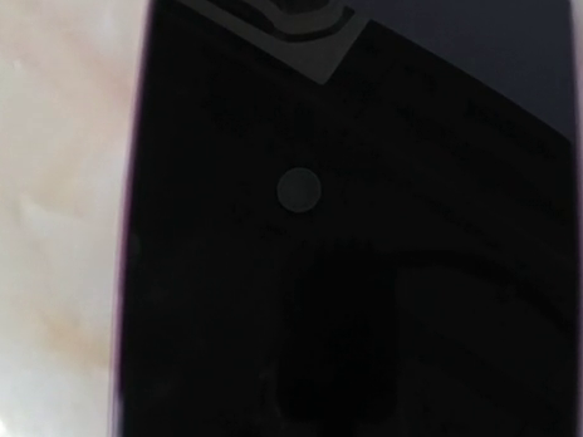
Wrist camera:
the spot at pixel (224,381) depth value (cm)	9
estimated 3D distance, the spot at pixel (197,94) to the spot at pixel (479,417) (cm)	6
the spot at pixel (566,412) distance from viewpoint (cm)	9
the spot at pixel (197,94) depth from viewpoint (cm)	10
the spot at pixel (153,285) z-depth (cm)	9
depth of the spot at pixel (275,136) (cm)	10
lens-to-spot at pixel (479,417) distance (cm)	9
